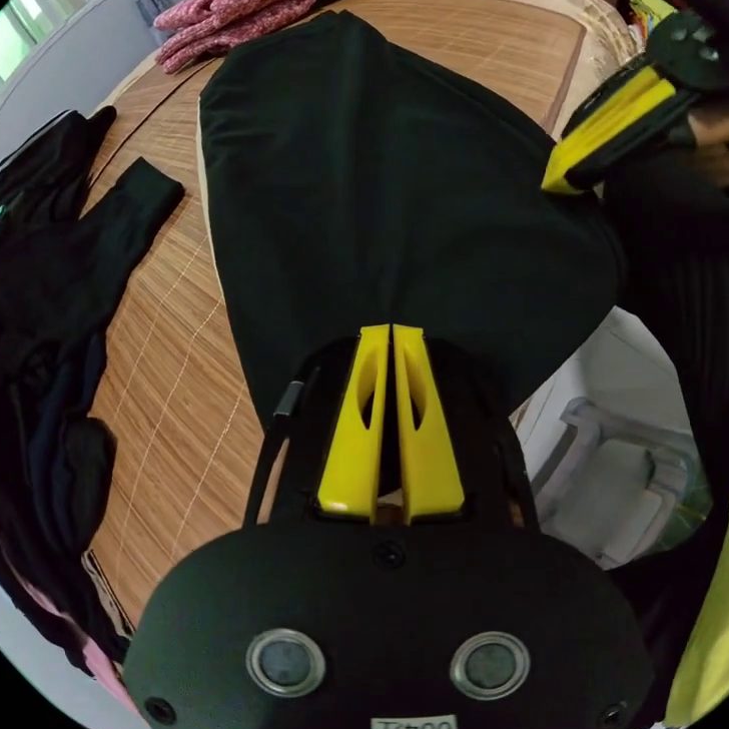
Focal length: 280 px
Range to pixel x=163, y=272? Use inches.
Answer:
9.9 inches.
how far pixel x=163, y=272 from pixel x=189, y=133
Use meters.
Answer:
I get 0.262 meters.
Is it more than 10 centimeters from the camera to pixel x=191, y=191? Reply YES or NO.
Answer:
YES.
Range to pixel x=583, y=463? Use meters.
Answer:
Estimated at 0.499 meters.
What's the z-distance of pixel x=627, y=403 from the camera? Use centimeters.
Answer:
I'd estimate 63.0 centimeters.
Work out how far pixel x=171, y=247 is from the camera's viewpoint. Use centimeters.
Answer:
Roughly 25.6 centimeters.
